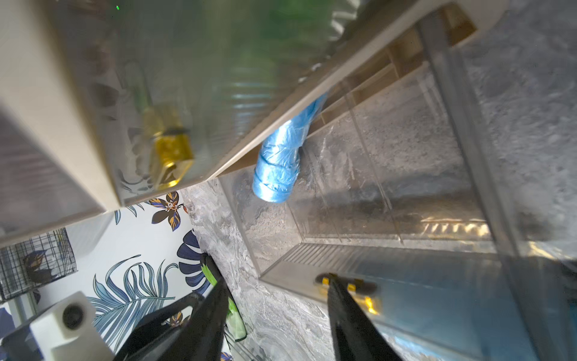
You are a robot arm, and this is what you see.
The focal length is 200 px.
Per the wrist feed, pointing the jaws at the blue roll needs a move up.
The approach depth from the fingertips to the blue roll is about 96 mm.
